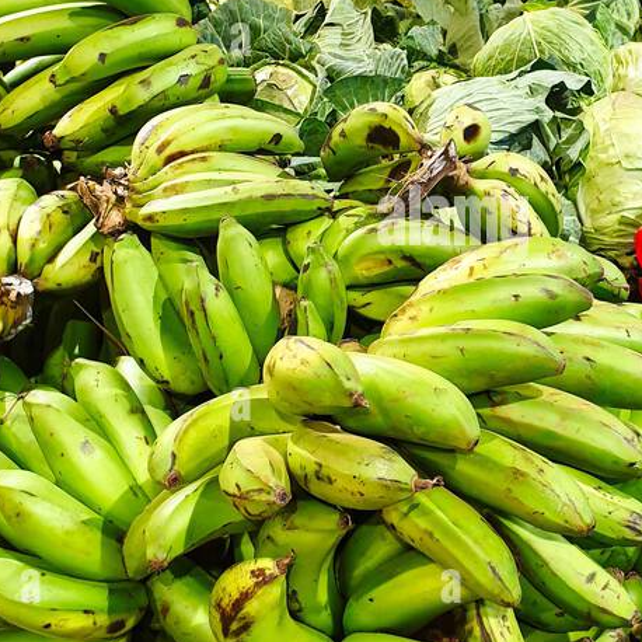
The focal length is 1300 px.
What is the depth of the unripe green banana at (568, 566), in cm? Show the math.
Endpoints: (495, 520), (635, 627)
Real size ≈ 16.7 cm
Size in pixels = √((635 − 495)² + (627 − 520)²) = 176 px
Distance = focal length × real size / size in pixels = 1300 × 16.7 / 176 = 123.4 cm
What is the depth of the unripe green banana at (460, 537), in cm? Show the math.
Endpoints: (402, 500), (518, 604)
Real size ≈ 13.9 cm
Size in pixels = √((518 − 402)² + (604 − 500)²) = 156 px
Distance = focal length × real size / size in pixels = 1300 × 13.9 / 156 = 115.8 cm
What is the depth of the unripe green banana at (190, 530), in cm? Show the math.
Endpoints: (126, 571), (239, 512)
Real size ≈ 12.3 cm
Size in pixels = √((239 − 126)² + (571 − 512)²) = 127 px
Distance = focal length × real size / size in pixels = 1300 × 12.3 / 127 = 125.9 cm
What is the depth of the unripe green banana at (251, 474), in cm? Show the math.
Endpoints: (257, 436), (257, 521)
Real size ≈ 7.5 cm
Size in pixels = 521 − 436 = 85 px
Distance = focal length × real size / size in pixels = 1300 × 7.5 / 85 = 114.7 cm
